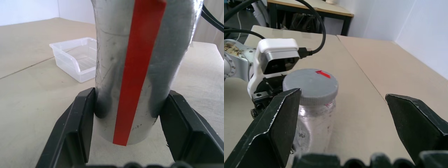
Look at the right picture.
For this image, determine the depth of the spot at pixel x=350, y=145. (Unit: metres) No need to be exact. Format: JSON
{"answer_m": 0.24}

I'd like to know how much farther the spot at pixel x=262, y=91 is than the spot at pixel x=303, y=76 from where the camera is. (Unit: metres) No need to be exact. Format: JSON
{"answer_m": 0.04}

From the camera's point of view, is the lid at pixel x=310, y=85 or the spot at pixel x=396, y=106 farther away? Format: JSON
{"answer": "lid at pixel x=310, y=85"}

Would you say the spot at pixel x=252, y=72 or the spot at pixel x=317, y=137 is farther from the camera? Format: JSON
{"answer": "spot at pixel x=252, y=72"}

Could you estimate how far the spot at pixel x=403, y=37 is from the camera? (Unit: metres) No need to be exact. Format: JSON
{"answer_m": 0.80}

